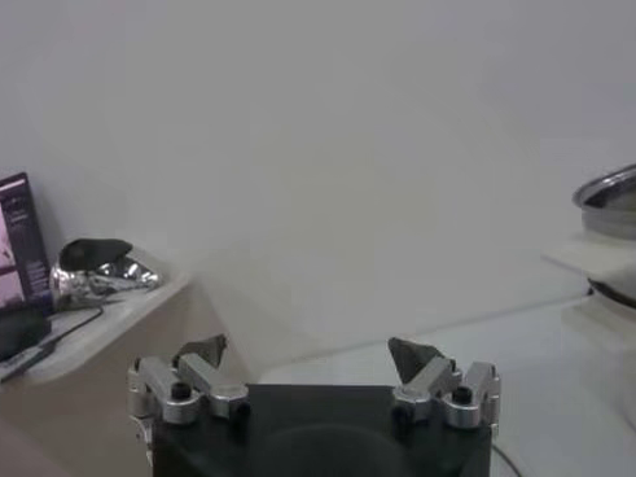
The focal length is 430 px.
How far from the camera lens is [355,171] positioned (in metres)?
0.693

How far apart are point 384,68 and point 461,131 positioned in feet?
0.504

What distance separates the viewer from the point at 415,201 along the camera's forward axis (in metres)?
0.692

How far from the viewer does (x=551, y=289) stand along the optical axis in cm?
69.0

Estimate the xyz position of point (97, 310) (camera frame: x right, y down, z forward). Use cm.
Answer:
(-34.1, 11.1, 63.7)

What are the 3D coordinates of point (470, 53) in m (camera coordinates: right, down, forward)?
(0.225, -0.273, 0.642)

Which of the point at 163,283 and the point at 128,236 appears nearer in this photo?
the point at 163,283

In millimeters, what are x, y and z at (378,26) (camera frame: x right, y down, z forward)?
(91, -319, 648)

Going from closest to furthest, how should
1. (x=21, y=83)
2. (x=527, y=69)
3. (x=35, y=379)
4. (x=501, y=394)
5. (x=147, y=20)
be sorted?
(x=35, y=379), (x=501, y=394), (x=527, y=69), (x=147, y=20), (x=21, y=83)

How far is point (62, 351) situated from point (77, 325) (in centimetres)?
8.3

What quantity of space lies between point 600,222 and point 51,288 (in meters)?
0.815

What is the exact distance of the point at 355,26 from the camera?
2.138 ft

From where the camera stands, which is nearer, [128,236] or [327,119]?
[327,119]

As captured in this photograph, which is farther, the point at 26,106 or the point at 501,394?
the point at 26,106

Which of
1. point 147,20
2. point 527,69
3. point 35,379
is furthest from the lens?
point 147,20

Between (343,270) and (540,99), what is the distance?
1.288ft

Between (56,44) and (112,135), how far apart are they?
180 millimetres

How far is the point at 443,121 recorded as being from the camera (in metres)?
0.664

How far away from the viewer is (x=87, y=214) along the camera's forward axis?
76.2 centimetres

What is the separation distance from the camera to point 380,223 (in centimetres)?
70.4

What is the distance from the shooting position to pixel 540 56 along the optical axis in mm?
633

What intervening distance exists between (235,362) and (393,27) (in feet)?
2.041

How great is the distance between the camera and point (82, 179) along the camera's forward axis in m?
0.750
